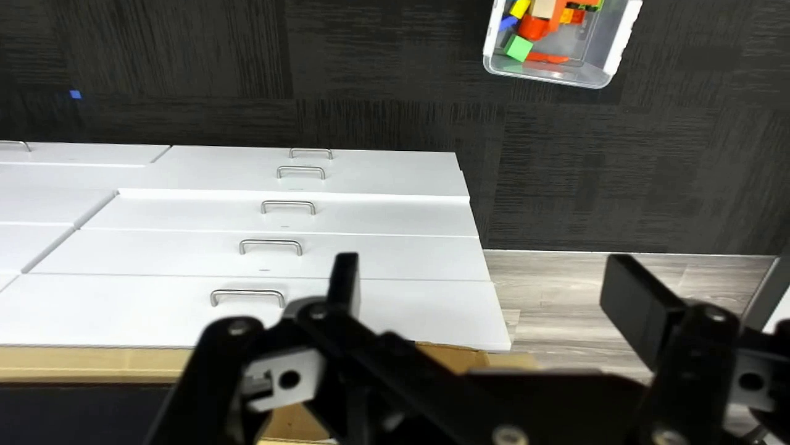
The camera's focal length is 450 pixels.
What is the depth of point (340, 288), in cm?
12.9
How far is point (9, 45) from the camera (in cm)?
121.8
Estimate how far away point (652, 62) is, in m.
1.238
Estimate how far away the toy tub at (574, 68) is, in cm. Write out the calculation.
True size ≈ 34.3 cm
Edges: (484, 44), (626, 44)
Apparent size = 626 - 484 = 142 px
Depth = focal length * true size / apparent size = 450 * 34.3 / 142 = 108.7 cm
